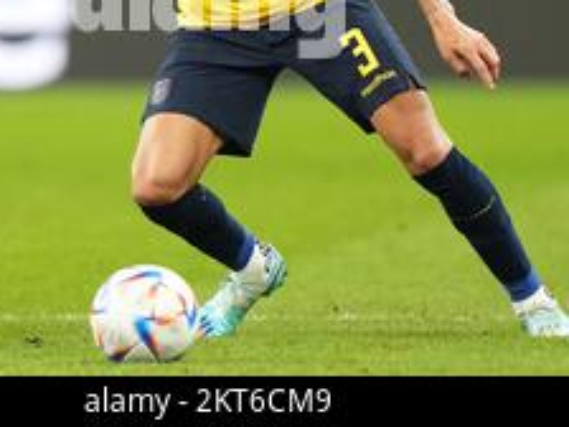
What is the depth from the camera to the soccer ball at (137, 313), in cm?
908.6
